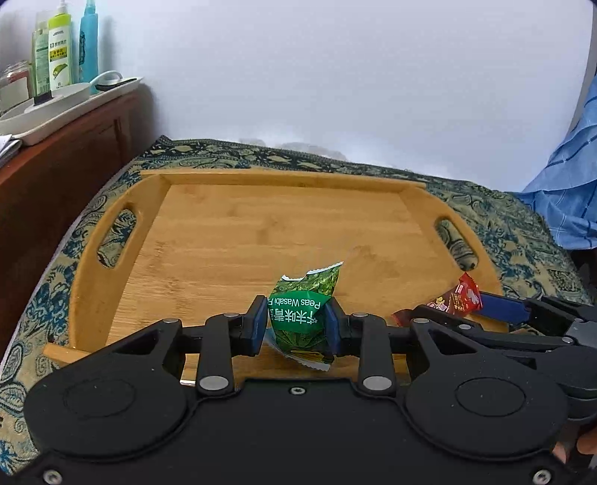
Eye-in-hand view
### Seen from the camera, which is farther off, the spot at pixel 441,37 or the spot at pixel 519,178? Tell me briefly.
The spot at pixel 519,178, it's more distant.

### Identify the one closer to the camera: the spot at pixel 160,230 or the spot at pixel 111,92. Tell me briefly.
The spot at pixel 160,230 sits closer.

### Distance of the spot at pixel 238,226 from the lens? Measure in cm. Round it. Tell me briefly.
About 27 cm.

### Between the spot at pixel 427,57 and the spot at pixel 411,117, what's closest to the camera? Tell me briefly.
Going with the spot at pixel 427,57.

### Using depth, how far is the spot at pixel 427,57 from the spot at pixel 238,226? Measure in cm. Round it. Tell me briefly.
Best guess: 46 cm.

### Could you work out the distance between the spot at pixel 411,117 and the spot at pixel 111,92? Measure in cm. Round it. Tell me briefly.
Somewhere around 54 cm.

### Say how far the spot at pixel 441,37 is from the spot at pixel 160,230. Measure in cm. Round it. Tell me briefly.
Roughly 55 cm in a straight line.

